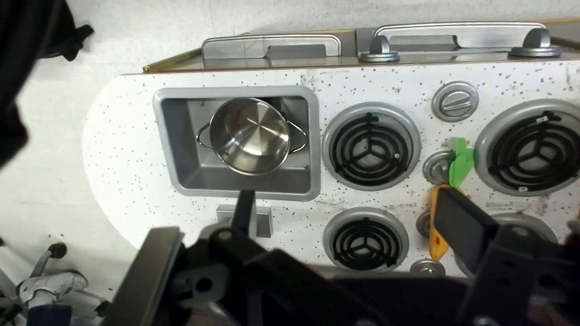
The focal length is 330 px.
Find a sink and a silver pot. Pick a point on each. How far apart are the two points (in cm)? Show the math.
Sink: pixel (212, 182), depth ≈ 57.0 cm
Silver pot: pixel (249, 136), depth ≈ 52.2 cm
Offset in the image plane ≈ 10.3 cm
Depth offset = 57.0 − 52.2 = 4.8 cm
Distance = √(offset in the image plane² + depth offset²) = √(10.3² + 4.8²) = 11.4 cm
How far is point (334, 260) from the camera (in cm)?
56.6
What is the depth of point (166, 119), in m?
0.523
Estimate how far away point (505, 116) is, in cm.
41.7
